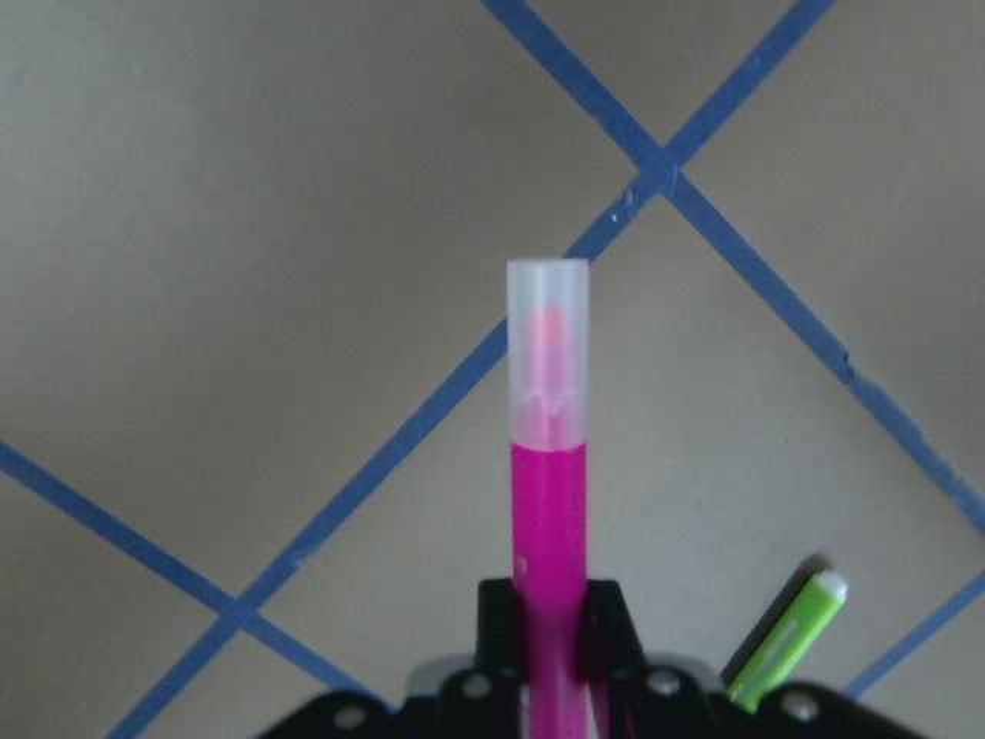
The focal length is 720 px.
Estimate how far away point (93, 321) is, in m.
0.254
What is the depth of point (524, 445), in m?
0.145
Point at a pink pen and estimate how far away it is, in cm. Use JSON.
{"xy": [545, 288], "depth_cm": 14.0}
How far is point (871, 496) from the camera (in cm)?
29.8
